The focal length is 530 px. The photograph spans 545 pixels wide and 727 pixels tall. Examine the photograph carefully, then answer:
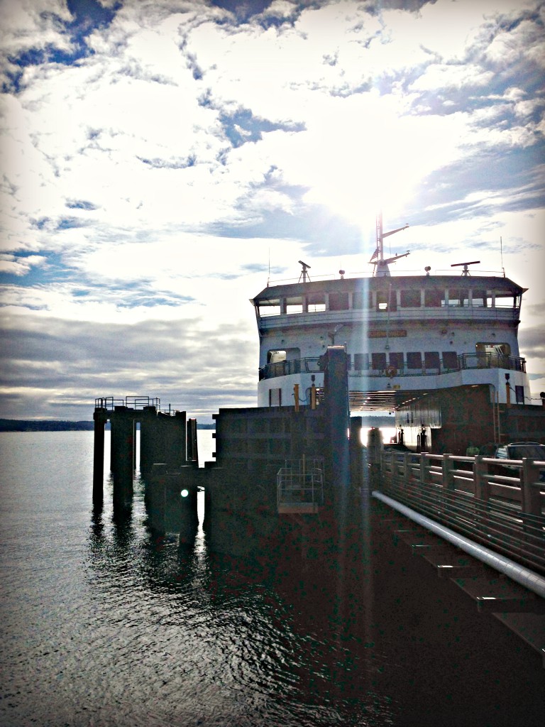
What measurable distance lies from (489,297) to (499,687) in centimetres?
2408

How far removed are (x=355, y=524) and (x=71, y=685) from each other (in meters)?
8.51

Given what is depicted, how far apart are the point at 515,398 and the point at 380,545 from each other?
1308 cm

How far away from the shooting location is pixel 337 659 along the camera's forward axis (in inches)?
448

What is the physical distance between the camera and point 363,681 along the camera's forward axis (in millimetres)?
10383

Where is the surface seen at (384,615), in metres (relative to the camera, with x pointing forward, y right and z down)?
(13.33, 2.83, 6.38)

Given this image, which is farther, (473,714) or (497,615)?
(473,714)

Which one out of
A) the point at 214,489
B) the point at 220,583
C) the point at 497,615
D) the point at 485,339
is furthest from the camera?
the point at 485,339

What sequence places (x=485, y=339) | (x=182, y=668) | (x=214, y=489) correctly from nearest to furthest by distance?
1. (x=182, y=668)
2. (x=214, y=489)
3. (x=485, y=339)

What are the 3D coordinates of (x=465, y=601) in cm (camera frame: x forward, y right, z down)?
(1351, 497, 612)

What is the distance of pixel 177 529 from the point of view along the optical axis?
90.6 feet

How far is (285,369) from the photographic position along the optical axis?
89.3ft

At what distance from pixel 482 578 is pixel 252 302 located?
24.9m

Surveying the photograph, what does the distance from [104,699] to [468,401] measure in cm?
1851

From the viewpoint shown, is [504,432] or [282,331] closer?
[504,432]

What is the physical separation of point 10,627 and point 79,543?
450 inches

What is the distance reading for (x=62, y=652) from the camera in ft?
43.2

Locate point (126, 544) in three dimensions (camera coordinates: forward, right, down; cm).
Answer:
(2550, -708, 880)

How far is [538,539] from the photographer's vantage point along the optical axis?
6.80 meters

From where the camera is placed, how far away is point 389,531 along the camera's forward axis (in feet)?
52.3

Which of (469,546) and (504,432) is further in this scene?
(504,432)

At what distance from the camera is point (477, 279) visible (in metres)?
28.9

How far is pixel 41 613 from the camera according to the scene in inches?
645
